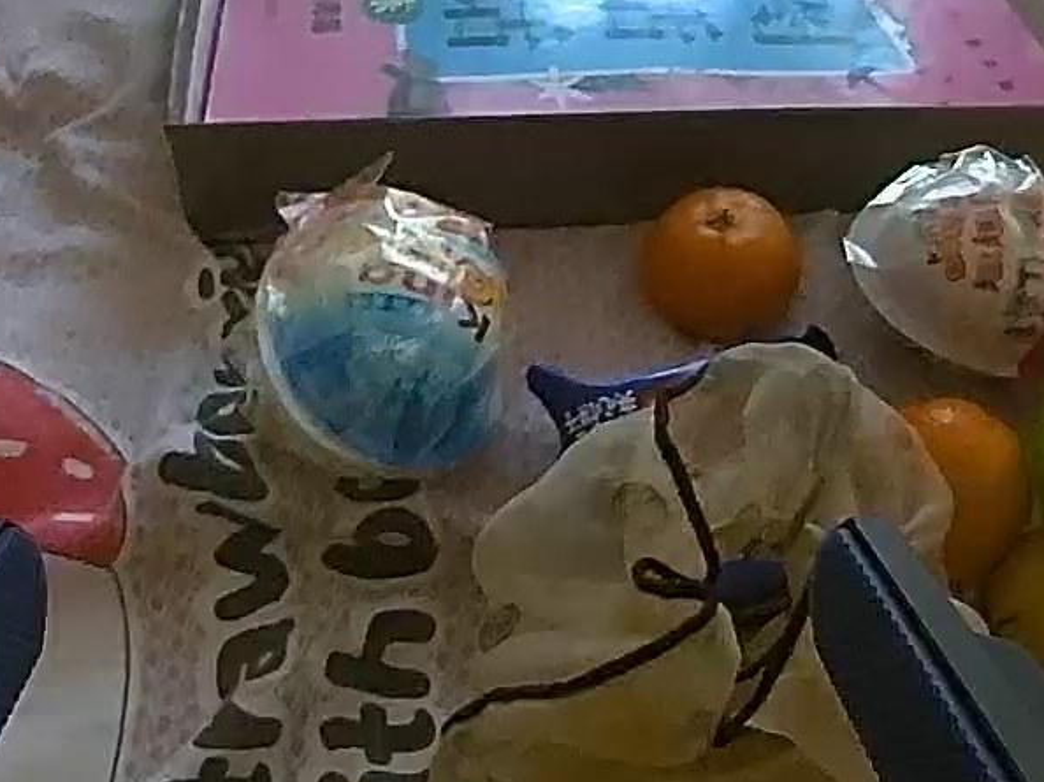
Question: Looking from the bottom of the picture upward, is the red wrapped ball seen at (983, 259) seen earlier than the cream drawstring pouch?
Answer: no

Question: Dragging both straight at the camera, does the red wrapped ball seen at (983, 259) reach it after the cream drawstring pouch?
Answer: yes

Question: If the image were spun a whole turn in its own plane, would the cream drawstring pouch lie to the left or right of the red wrapped ball seen at (983, 259)?
Answer: left

Question: Would sliding the cream drawstring pouch a little rightward in the image bring it nearer to the blue wrapped ball seen at (378, 340)?
Answer: no

Question: Which side of the red wrapped ball seen at (983, 259), left or right in the camera view, faces away from the blue wrapped ball seen at (378, 340)?
Answer: right

